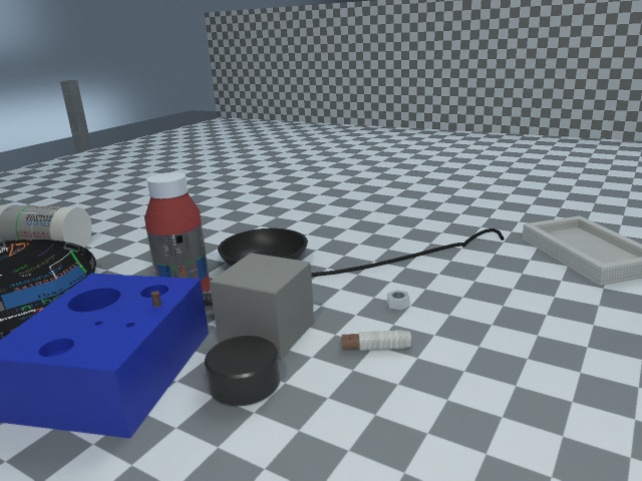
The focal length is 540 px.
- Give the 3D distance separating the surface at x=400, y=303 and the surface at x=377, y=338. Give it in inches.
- ~2.3 inches.
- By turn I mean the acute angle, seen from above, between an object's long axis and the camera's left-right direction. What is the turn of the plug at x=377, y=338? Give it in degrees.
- ~0 deg.
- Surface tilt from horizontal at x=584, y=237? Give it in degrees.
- ~1 deg.
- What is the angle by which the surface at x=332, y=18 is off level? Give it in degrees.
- ~90 deg.
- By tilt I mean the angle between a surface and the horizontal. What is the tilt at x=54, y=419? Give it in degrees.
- ~90 deg.
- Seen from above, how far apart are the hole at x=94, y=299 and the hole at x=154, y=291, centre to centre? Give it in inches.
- ~1.5 inches.
